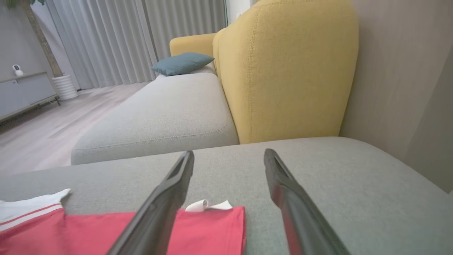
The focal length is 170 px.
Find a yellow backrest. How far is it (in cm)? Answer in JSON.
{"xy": [285, 50], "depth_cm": 39.6}
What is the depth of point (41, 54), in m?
2.489
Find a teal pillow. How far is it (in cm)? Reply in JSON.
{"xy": [184, 63], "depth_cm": 152.3}
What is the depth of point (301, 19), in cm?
37.4
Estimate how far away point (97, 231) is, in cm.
21.6
